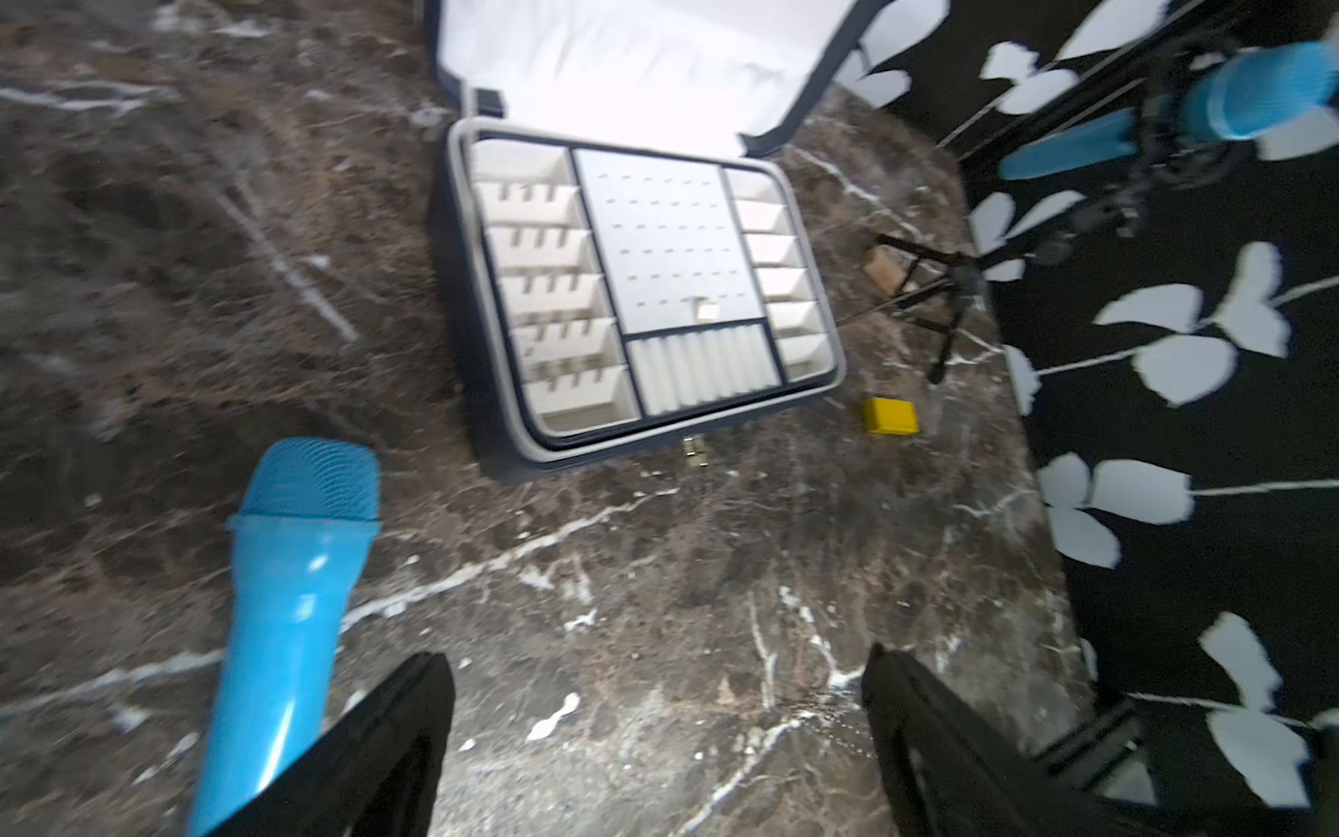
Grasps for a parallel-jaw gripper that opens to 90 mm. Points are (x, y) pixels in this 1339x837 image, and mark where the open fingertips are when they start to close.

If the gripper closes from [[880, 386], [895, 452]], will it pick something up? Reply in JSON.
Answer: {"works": true}

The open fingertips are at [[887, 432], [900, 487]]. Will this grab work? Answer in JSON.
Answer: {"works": false, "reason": "finger_hits_object"}

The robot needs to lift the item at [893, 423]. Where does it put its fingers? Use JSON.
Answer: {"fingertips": [[882, 393], [891, 446]]}

